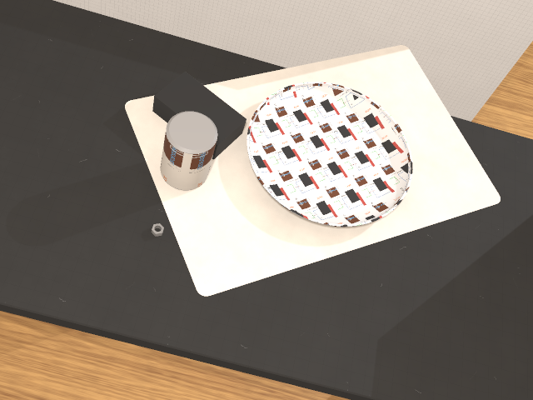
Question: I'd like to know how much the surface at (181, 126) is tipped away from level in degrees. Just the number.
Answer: 0

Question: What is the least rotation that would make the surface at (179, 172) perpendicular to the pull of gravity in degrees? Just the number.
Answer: 90

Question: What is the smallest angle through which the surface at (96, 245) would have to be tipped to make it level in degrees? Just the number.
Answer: 0

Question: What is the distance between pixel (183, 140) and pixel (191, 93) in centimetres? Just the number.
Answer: 15

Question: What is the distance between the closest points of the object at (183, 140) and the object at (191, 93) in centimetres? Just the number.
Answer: 1

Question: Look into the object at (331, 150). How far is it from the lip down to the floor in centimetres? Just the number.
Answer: 2

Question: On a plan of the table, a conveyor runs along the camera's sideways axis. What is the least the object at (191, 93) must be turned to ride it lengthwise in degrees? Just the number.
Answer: 38

